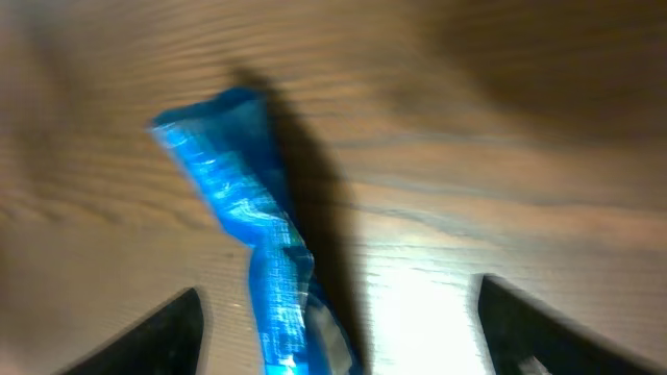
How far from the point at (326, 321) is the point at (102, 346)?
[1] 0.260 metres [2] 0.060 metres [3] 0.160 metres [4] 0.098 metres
[1] 0.260 metres

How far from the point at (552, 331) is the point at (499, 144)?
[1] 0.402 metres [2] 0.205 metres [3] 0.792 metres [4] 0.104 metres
[4] 0.104 metres

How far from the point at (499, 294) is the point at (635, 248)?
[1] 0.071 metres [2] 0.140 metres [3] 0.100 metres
[3] 0.100 metres

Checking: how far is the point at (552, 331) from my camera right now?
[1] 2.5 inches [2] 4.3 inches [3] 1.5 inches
[1] 2.5 inches

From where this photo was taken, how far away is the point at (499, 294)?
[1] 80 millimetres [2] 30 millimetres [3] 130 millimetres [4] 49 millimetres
[1] 80 millimetres

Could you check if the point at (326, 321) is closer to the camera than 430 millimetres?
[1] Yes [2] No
[1] Yes

